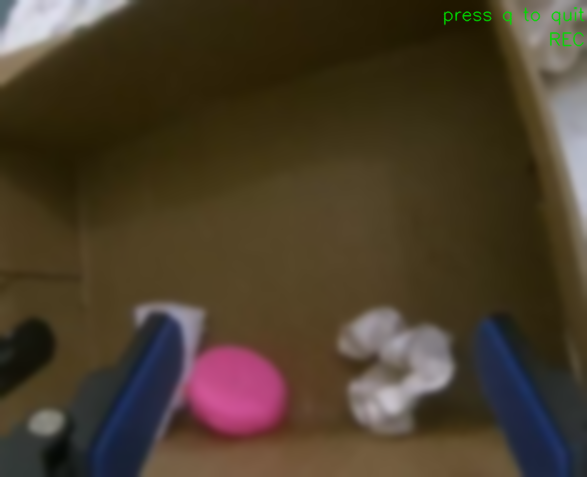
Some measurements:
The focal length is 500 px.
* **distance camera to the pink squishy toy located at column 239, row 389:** 22.2 cm
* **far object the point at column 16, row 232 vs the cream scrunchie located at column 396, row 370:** The point at column 16, row 232
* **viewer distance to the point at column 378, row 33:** 21.3 cm
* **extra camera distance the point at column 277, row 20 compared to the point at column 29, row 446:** 12.2 cm
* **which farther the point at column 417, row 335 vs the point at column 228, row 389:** The point at column 228, row 389
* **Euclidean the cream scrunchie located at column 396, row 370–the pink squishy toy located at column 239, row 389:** 7.2 cm
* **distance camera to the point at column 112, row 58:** 20.3 cm
